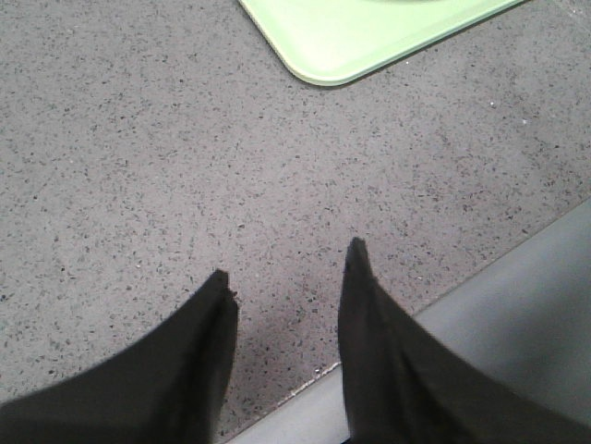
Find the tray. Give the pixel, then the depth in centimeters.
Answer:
[360, 38], 34.5 centimeters

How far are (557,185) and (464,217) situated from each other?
2.73 inches

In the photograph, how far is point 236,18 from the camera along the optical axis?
1.159 feet

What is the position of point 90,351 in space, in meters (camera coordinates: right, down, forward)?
(-0.110, 0.080, 0.244)

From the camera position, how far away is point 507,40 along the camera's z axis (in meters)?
0.354

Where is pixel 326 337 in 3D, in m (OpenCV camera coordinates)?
(0.017, 0.075, 0.251)

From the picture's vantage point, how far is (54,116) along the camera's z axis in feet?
1.010

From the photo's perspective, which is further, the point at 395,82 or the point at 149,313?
the point at 395,82

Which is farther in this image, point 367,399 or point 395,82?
point 395,82

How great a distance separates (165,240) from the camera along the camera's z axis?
273 mm

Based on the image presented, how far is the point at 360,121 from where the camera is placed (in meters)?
0.316

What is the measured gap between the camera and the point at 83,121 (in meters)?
0.307

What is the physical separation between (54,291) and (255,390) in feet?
0.413

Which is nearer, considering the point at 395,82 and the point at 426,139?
the point at 426,139

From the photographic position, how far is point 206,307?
0.095 m

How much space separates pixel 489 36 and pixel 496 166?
4.65 inches

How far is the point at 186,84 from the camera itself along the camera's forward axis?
0.324m

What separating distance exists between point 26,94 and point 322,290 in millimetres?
243
